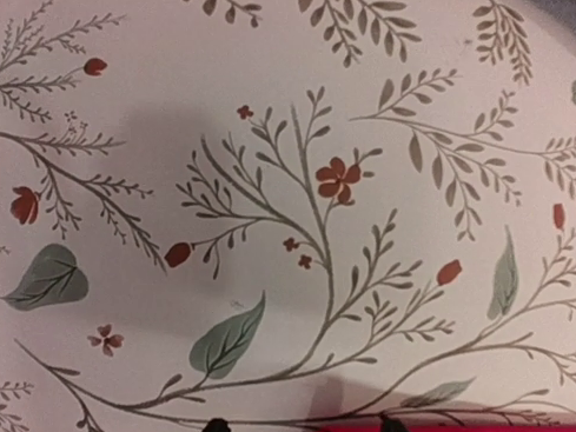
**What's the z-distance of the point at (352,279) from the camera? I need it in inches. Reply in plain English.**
The estimated depth of the point at (352,279) from the camera is 4.7 inches.

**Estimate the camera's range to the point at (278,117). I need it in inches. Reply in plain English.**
By my estimate, the point at (278,117) is 4.4 inches from the camera.

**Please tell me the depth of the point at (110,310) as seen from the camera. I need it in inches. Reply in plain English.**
From the lens, the point at (110,310) is about 4.5 inches away.

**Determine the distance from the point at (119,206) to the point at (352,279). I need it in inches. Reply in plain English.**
The direct distance between the point at (119,206) and the point at (352,279) works out to 2.9 inches.

